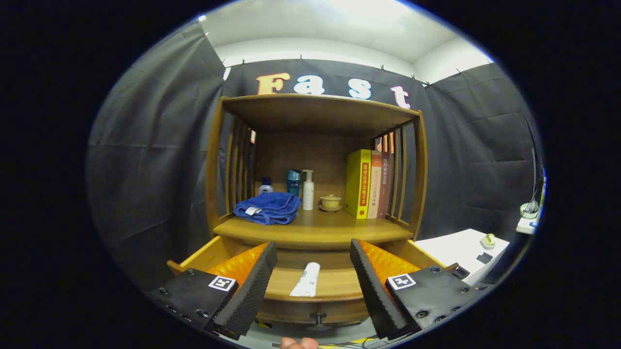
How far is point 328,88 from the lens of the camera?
105.6cm

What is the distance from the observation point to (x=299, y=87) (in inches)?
41.07

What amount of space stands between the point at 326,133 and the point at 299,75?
0.872 metres

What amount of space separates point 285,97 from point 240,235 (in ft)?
1.321

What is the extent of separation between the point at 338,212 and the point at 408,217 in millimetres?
844

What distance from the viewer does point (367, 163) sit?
0.535m

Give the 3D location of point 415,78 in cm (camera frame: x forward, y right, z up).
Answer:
(111.7, 112.6, 131.7)

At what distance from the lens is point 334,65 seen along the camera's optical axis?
3.478 ft

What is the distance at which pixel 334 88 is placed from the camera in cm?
105.8

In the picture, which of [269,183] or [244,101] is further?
[269,183]

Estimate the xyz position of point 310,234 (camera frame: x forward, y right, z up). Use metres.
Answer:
(0.380, -0.010, -0.156)

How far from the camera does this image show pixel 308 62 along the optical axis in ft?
3.426

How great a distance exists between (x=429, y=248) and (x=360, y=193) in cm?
40.2

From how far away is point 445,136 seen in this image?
1103mm

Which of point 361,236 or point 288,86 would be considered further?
point 288,86

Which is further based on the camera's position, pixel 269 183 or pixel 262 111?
pixel 269 183

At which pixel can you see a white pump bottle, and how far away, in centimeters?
[307,190], 63.4 centimeters

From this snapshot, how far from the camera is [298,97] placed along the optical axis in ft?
1.112
